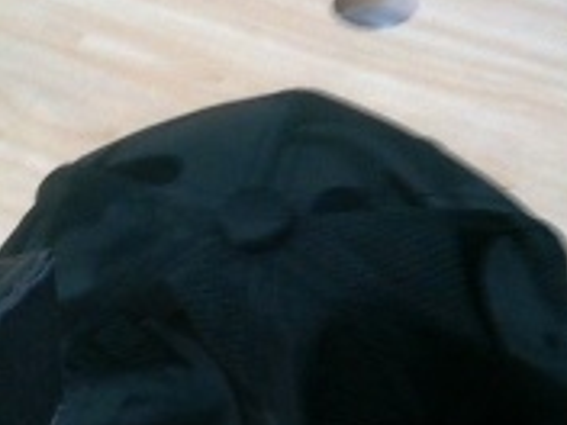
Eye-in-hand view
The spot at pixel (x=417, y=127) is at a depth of 0.360 m.
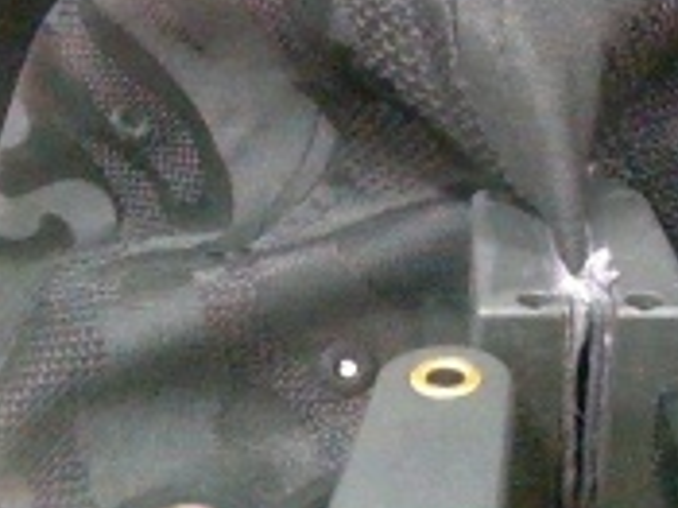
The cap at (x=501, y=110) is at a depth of 0.098 m.
